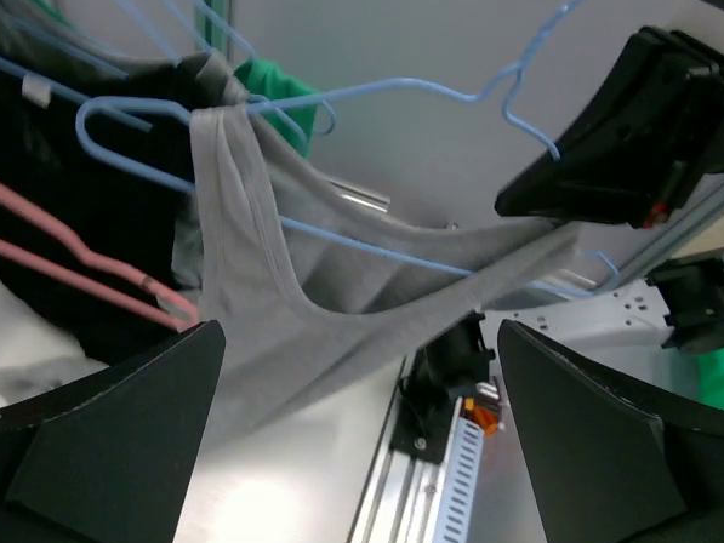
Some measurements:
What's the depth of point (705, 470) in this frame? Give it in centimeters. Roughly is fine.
6 centimeters
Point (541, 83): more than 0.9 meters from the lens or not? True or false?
False
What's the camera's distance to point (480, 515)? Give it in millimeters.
562 millimeters
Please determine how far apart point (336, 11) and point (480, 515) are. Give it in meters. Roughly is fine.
0.65 meters
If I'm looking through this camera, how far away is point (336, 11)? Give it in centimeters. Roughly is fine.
61 centimeters
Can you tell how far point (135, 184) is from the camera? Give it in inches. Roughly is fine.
17 inches
